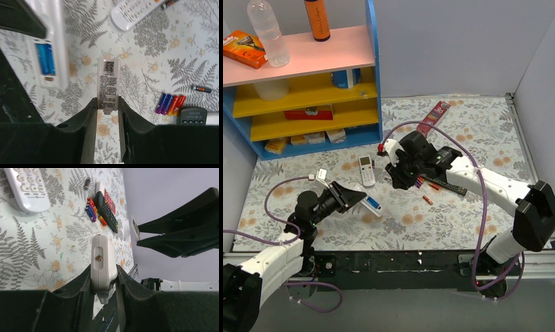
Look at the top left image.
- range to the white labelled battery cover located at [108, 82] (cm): 14
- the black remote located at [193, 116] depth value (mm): 243
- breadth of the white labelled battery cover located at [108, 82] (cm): 2
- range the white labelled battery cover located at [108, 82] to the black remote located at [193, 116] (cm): 19
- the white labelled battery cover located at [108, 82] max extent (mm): 60
